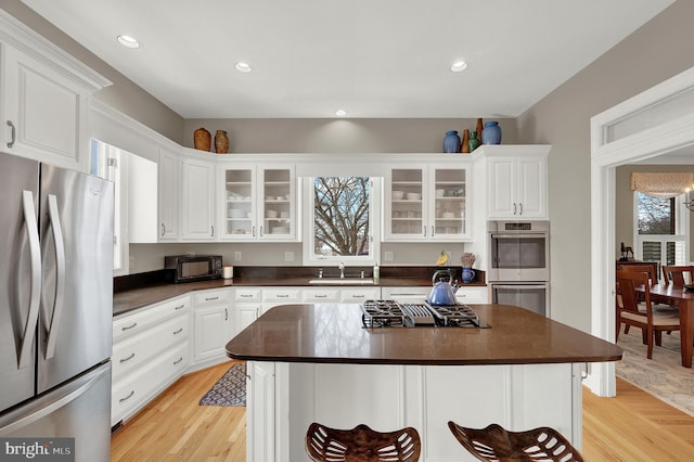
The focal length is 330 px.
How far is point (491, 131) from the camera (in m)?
3.717
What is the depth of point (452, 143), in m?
3.992
